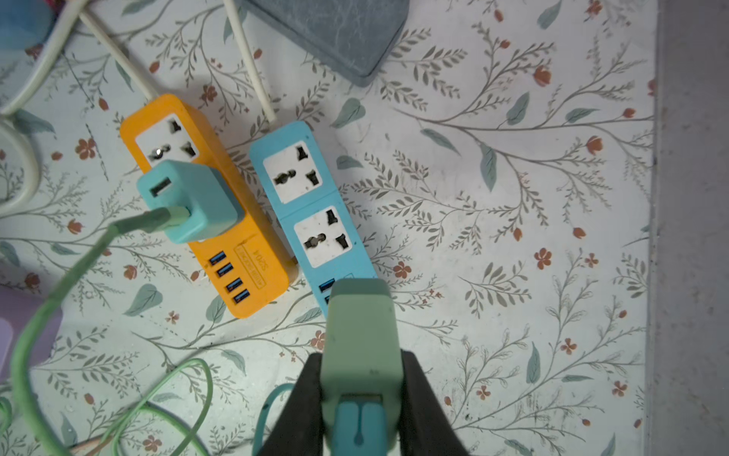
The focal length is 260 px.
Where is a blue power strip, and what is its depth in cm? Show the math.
Pixel: (289, 165)
Opposite edges: (283, 231), (343, 203)
Span in pixels = √((343 − 283)² + (231 − 203)²) = 66 px
Physical span ≈ 4.9 cm
Depth = focal length × physical span / span in pixels = 260 × 4.9 / 66 = 19.3 cm
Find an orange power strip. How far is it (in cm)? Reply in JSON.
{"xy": [249, 246], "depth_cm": 19.0}
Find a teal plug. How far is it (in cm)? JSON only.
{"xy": [191, 186], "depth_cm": 14.3}
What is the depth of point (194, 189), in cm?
14.4
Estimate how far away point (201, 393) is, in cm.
22.1
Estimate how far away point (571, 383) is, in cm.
23.6
